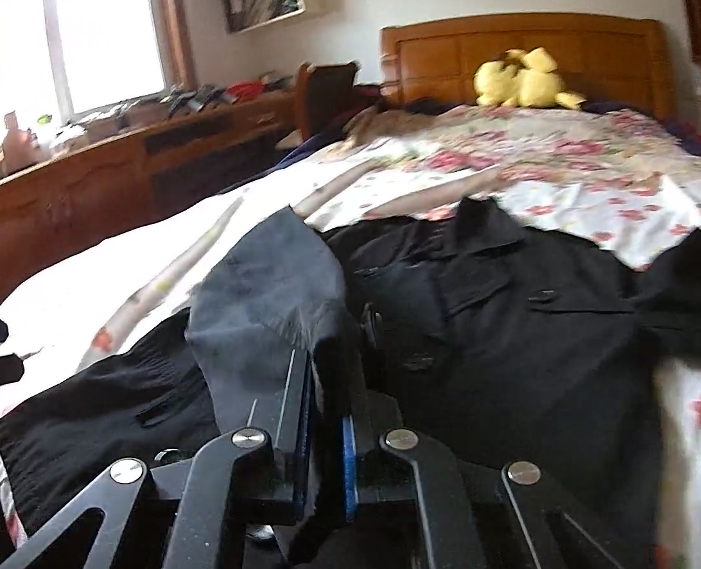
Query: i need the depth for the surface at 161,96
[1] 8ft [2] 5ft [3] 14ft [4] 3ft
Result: [2]
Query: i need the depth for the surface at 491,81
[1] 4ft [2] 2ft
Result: [1]
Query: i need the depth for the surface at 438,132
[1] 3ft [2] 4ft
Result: [2]
